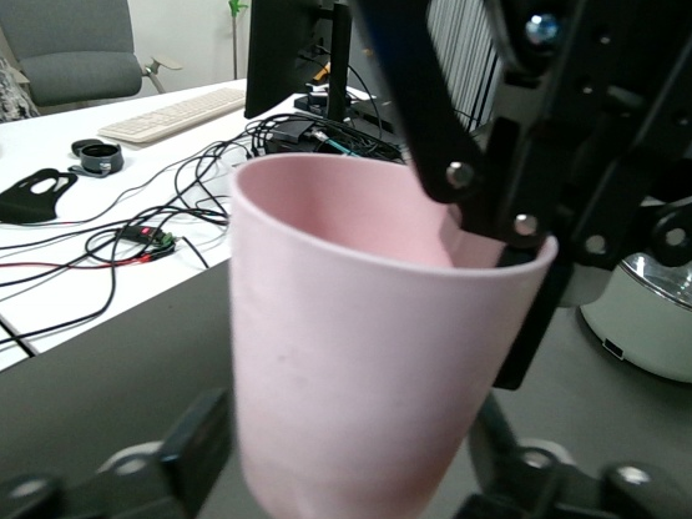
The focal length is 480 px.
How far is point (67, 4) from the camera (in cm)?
174.4
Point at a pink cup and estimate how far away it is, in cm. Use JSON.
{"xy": [372, 343], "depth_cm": 9.5}
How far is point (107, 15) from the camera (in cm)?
183.7
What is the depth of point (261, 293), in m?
0.099
